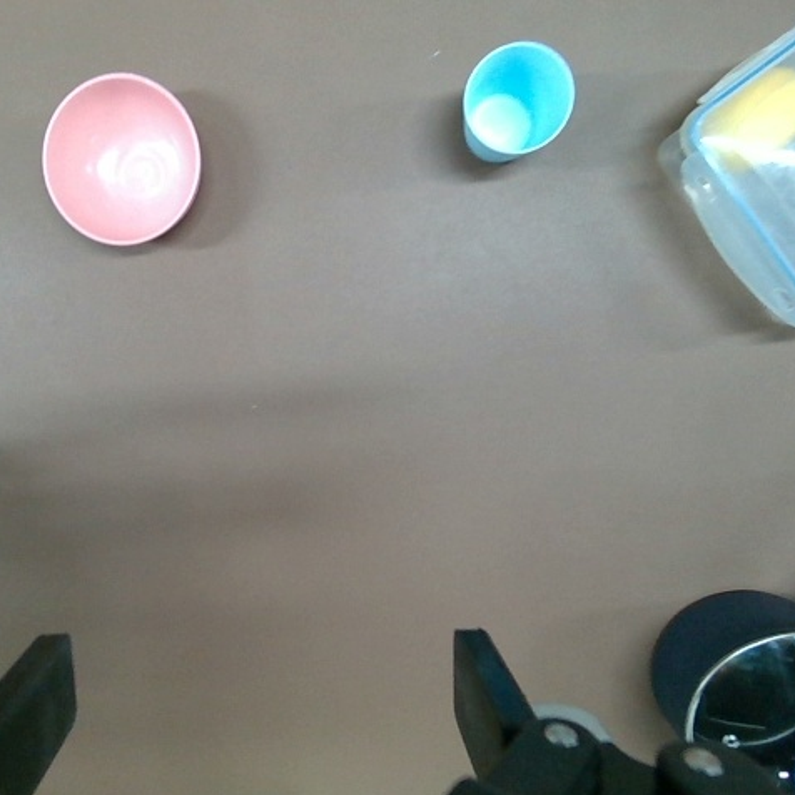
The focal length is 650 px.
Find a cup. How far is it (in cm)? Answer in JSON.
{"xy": [518, 96], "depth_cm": 52.9}
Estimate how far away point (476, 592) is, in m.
0.60
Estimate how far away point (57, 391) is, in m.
0.62
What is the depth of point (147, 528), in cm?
63.1
